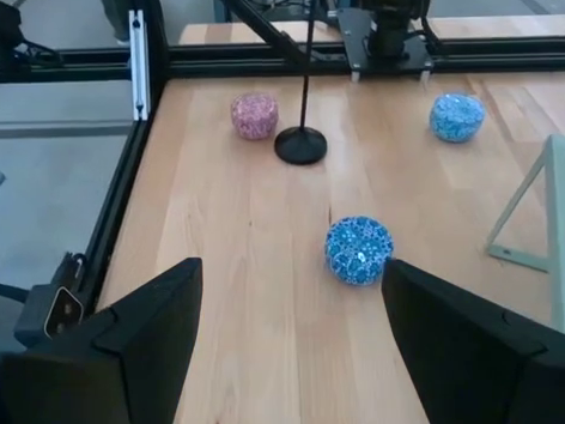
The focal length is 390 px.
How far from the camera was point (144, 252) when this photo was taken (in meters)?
0.401

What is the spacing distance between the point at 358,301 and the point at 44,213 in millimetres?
1489

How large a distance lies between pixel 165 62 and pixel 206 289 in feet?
1.278

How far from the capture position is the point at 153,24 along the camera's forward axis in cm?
54.6

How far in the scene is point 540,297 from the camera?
0.372 metres

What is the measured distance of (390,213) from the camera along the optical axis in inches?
17.13

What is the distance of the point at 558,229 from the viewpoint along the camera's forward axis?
9.98 inches

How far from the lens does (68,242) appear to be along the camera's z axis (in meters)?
1.375

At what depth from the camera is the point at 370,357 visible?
0.334m

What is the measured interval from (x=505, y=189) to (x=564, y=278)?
0.259 m

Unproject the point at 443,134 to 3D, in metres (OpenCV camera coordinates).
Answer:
(0.204, -0.099, 0.505)

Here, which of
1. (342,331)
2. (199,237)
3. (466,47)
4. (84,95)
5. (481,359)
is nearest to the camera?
(481,359)

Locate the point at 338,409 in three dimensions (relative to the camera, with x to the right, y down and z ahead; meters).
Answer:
(0.043, 0.154, 0.308)

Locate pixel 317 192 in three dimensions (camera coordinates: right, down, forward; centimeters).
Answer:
(4.0, -2.3, 45.6)

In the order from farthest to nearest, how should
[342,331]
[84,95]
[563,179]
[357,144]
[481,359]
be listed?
[84,95] → [357,144] → [342,331] → [563,179] → [481,359]

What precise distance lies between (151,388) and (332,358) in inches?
11.23

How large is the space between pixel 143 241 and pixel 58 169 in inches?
58.57

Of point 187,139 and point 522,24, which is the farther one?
point 522,24

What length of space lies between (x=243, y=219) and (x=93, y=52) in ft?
1.405

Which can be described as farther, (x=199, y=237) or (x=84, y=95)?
(x=84, y=95)

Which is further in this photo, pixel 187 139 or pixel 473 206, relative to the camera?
pixel 187 139

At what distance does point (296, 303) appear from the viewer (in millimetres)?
365

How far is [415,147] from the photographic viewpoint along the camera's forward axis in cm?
50.6
